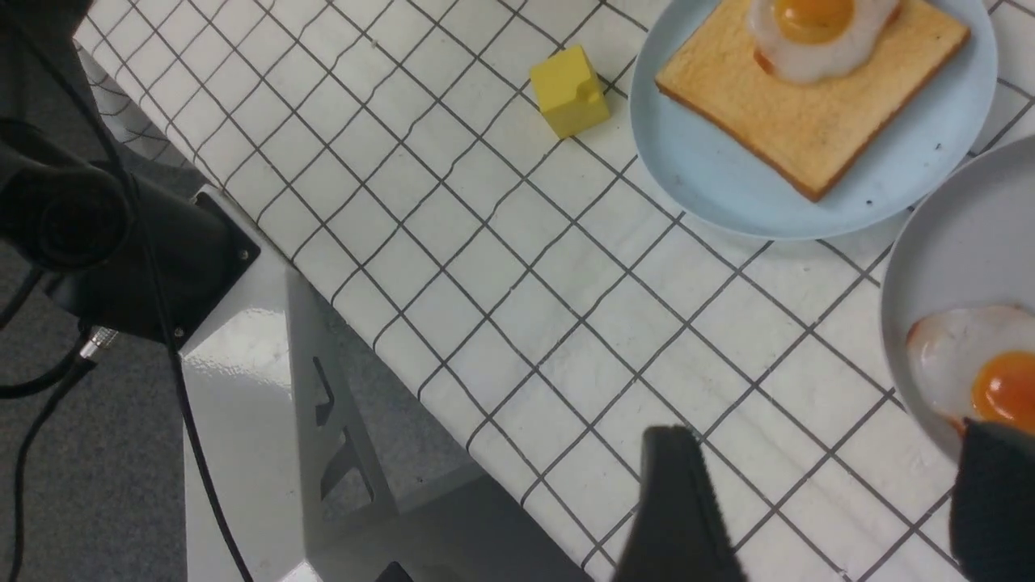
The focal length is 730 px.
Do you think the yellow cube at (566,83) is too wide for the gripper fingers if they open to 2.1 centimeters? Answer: Yes
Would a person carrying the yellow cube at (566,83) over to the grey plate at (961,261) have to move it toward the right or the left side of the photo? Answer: right
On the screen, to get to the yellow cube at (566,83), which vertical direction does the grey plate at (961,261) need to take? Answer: up
